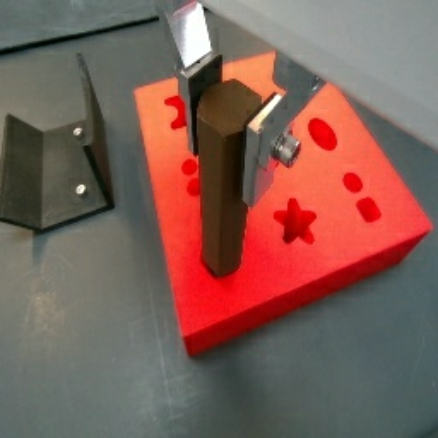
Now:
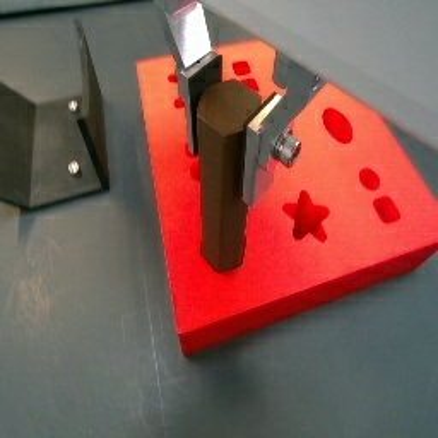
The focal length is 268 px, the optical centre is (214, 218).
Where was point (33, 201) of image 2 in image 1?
[45, 222]
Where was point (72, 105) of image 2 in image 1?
[77, 131]
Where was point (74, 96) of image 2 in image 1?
[78, 123]
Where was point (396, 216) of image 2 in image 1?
[377, 215]
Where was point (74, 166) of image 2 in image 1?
[81, 189]
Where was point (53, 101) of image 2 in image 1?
[59, 128]
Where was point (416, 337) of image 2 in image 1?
[402, 326]
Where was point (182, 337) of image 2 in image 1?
[186, 339]
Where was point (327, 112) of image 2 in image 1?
[313, 122]
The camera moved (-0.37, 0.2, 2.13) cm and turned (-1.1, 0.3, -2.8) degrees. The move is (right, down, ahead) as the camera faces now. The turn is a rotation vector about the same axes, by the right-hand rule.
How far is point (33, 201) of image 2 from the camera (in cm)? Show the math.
Same point in image 1: (45, 222)
Lens distortion: small
Corrected for the turn = (45, 222) rotated by (1.1, -0.3, 2.8) degrees = (43, 209)
Shift in x = 43 − 33 = 10 px
Pixels from centre = 43 − 214 = -171 px
Depth = (focal length × move right − pixels from centre × move ahead) / shift = (268 × (-0.37) − (-171) × 2.13) / 10 = (-99.16 − (-364.23)) / 10 = 265.07 / 10 = 26.5 cm
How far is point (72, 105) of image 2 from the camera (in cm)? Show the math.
Same point in image 1: (77, 131)
Lens distortion: small, but non-square pixels can throw off triangulation
Estimated depth ≈ 31.3 cm
